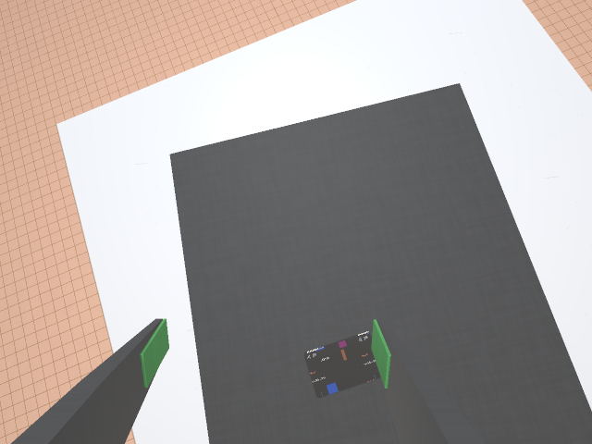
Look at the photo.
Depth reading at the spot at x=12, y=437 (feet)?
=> Around 4.2 ft
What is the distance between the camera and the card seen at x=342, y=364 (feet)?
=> Around 1.4 ft
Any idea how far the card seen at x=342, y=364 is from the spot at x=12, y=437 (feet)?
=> Around 5.0 ft
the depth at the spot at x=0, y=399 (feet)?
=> Around 4.3 ft
